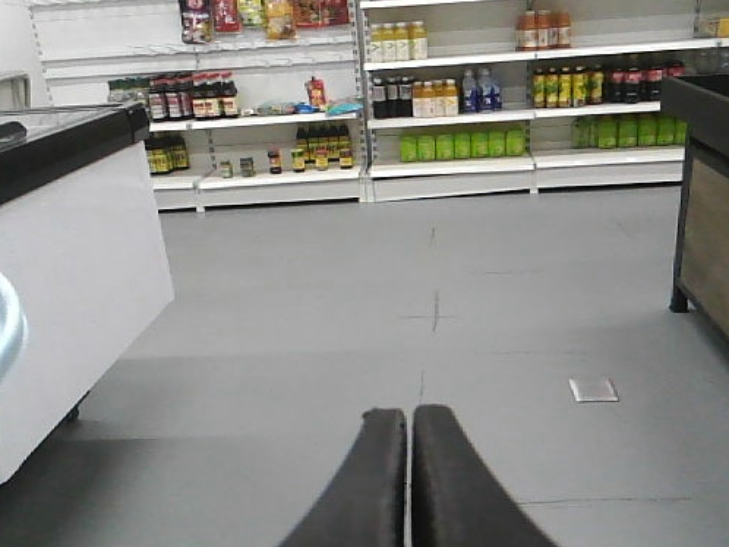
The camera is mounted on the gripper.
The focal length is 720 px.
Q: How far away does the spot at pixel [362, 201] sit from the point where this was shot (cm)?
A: 399.2 centimetres.
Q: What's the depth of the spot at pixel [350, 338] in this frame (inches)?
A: Approximately 94.0 inches.
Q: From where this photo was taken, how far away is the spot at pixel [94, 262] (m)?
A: The camera is 1.553 metres from the spot at pixel [94, 262].
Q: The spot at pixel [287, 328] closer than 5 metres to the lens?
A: Yes
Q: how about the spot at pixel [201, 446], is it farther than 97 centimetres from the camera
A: Yes
